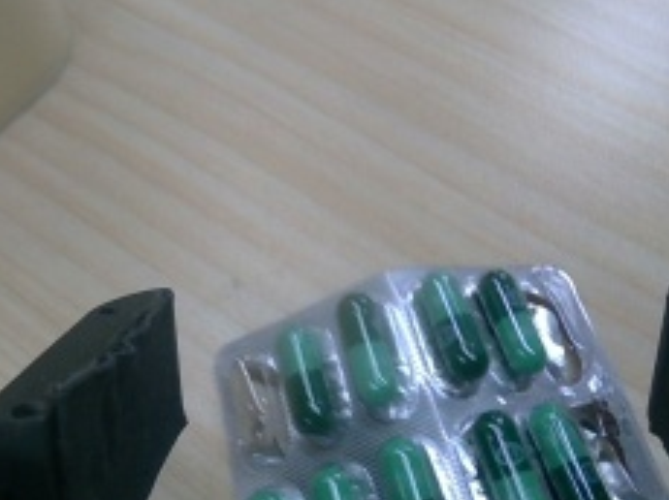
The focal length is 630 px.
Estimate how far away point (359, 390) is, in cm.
10.8
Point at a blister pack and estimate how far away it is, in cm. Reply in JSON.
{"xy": [446, 472], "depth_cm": 10.1}
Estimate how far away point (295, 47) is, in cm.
17.0
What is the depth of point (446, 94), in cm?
16.3
